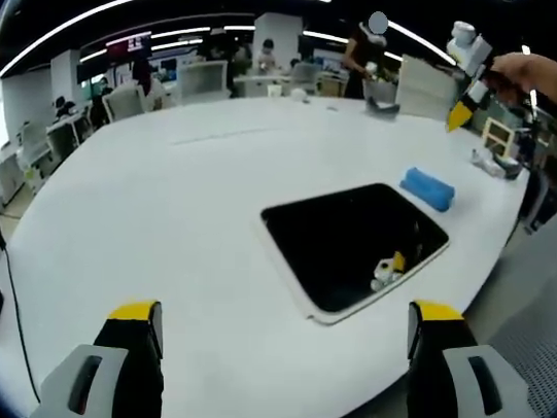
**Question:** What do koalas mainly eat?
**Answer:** Koalas mainly eat eucalyptus leaves.

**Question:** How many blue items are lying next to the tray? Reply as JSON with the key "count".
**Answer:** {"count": 1}

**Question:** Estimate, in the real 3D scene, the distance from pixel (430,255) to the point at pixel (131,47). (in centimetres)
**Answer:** 320.7

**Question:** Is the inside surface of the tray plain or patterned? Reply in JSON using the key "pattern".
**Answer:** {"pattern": "plain"}

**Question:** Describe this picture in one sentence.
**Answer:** A white table in a busy office holds a dark tray with a small white and yellow object inside and a blue item beside it, with yellow-tipped gripper parts in the foreground and a hand holding something at the upper right.

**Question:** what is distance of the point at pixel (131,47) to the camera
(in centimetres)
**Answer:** 165.6

